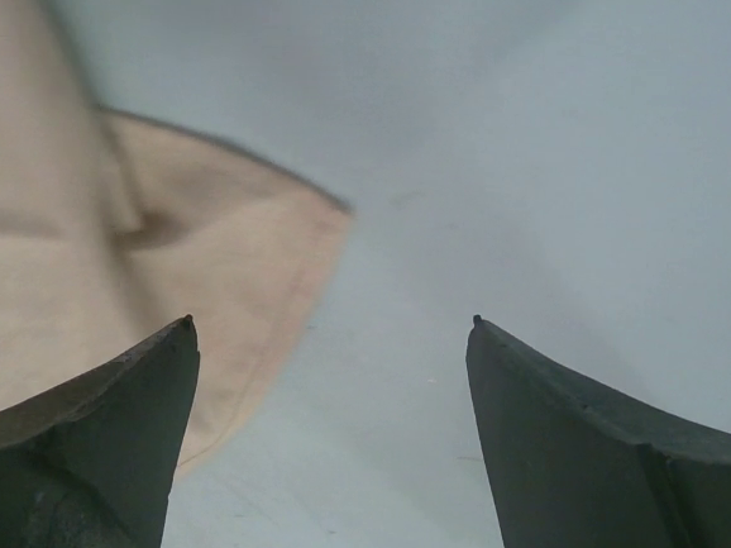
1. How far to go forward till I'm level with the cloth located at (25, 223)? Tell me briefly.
Approx. 104 millimetres.
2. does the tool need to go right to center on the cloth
No.
